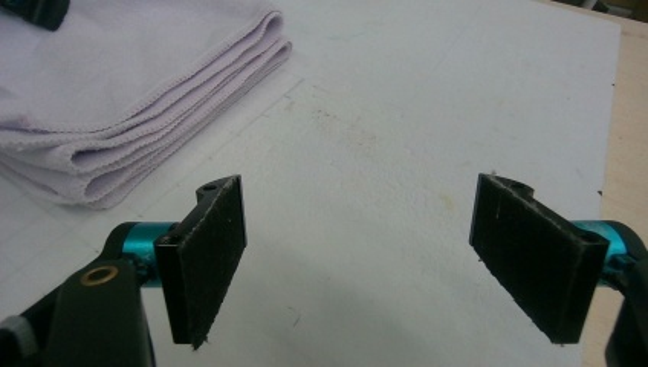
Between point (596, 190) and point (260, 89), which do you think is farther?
point (260, 89)

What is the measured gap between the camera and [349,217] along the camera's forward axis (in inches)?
6.62

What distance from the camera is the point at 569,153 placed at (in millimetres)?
204

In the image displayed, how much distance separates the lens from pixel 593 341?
5.30 inches

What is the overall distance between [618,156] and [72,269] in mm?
330

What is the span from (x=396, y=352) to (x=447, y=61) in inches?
8.80

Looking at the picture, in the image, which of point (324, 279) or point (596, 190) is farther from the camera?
point (596, 190)

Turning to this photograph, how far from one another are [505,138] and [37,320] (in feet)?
0.76

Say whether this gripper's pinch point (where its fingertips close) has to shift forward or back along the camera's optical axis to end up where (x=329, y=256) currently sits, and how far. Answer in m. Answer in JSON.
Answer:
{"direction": "forward", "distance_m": 0.042}

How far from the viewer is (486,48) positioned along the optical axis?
0.28m

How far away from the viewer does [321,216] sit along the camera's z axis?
168 millimetres

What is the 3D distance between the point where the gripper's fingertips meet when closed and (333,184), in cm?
6.9

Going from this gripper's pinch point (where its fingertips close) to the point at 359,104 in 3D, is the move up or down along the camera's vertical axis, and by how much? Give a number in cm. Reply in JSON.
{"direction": "up", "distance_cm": 6.0}

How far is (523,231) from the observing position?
77mm

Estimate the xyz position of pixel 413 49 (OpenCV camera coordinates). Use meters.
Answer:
(0.075, -0.111, 0.276)

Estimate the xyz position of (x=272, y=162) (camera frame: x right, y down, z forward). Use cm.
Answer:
(-2.9, -1.2, 19.0)

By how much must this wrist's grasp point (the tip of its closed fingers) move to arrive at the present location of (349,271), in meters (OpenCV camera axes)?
(0.003, 0.033, 0.038)

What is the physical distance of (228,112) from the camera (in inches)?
8.54

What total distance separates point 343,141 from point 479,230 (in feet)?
0.39

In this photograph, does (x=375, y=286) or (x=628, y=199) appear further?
(x=628, y=199)

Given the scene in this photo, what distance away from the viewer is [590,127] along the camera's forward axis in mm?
221

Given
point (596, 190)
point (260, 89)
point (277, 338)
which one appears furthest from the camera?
point (260, 89)

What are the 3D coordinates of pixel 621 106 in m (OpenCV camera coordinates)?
(0.239, -0.062, 0.265)

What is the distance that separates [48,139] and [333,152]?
0.14 meters

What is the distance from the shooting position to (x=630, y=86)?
283 mm

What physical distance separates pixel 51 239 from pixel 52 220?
0.036 ft

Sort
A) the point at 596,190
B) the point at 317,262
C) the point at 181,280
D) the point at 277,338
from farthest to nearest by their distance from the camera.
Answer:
the point at 596,190, the point at 317,262, the point at 277,338, the point at 181,280
